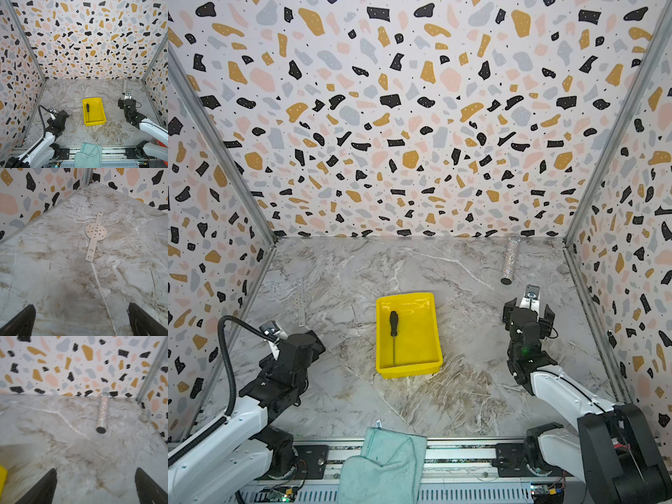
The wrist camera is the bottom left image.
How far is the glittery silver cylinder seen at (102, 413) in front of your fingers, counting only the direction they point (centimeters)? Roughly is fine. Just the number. 29
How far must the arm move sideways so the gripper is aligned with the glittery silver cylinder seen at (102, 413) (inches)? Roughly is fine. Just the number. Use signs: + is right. +1
